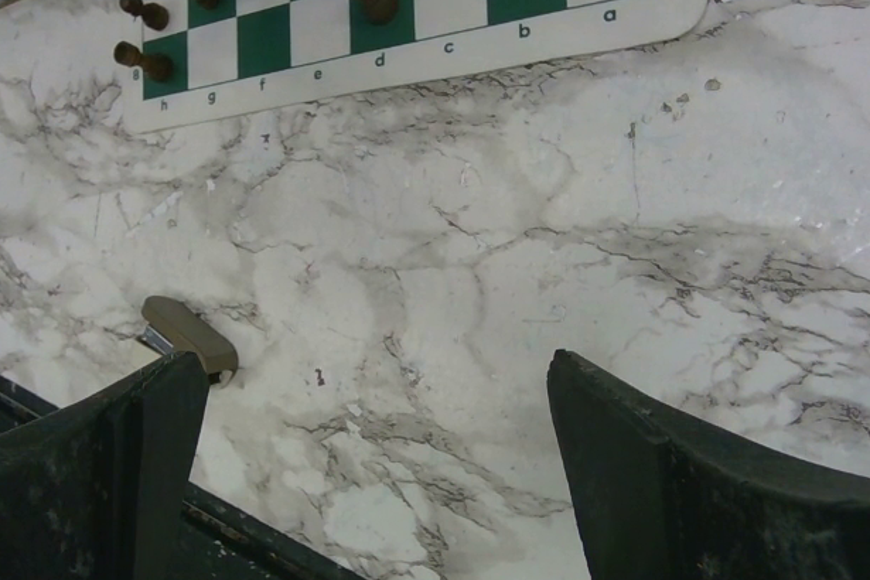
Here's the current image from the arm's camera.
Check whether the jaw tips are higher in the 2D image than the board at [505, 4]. No.
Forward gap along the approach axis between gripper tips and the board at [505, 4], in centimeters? About 20 centimeters, forward only.
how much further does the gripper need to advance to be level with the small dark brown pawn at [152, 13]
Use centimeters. 28 centimeters along the approach axis.
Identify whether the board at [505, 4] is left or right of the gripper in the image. Right, that's it.
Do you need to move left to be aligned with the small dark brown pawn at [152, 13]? yes
